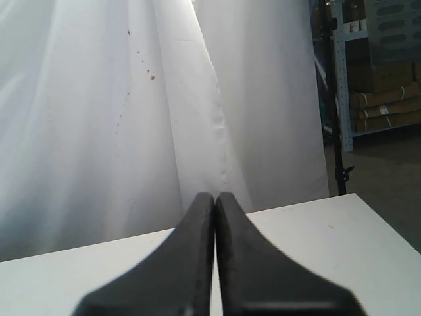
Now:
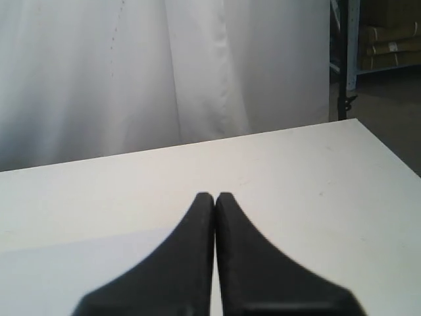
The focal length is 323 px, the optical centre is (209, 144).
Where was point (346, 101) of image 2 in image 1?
[343, 172]
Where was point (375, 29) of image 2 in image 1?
[364, 95]
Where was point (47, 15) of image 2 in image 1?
[56, 108]
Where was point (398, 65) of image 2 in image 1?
[391, 126]
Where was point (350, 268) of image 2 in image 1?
out of view
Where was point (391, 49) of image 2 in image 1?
[382, 112]
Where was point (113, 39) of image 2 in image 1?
[118, 126]
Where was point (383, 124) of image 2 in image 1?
[384, 185]
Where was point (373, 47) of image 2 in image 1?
[365, 111]
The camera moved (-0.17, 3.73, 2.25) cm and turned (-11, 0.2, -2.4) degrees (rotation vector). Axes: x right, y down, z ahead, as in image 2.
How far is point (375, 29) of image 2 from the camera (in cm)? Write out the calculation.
Match in image 1: (364, 95)
Lens distortion: small
Corrected for the turn = (364, 95) rotated by (11, -0.2, 2.4) degrees = (373, 36)
Shift in y = 36 - 29 = 7 px, too small to triangulate
Estimated depth ≈ 256.6 cm
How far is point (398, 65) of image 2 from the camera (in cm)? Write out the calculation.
Match in image 1: (391, 126)
Lens distortion: small
Corrected for the turn = (391, 126) rotated by (11, -0.2, 2.4) degrees = (396, 70)
Shift in y = 70 - 65 = 5 px, too small to triangulate
Estimated depth ≈ 273.4 cm
